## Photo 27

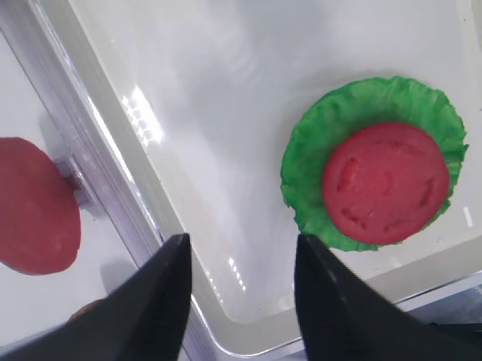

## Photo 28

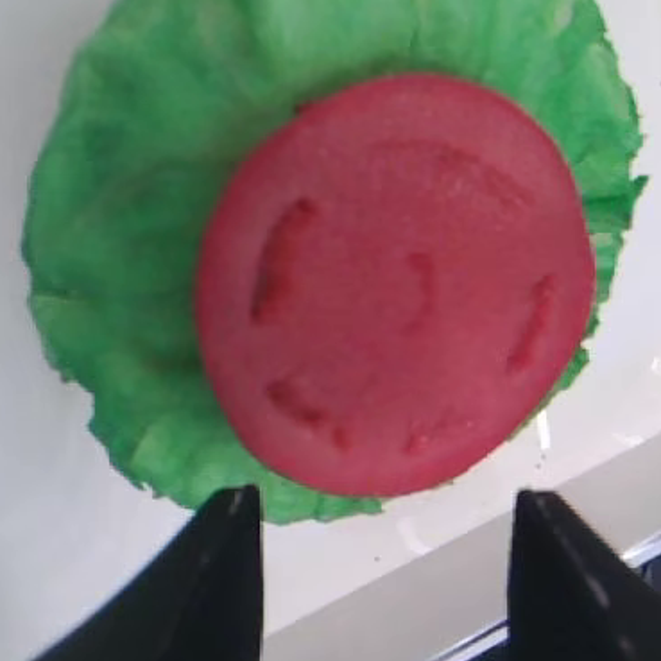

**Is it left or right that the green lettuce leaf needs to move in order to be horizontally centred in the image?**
right

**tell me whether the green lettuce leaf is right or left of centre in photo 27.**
right

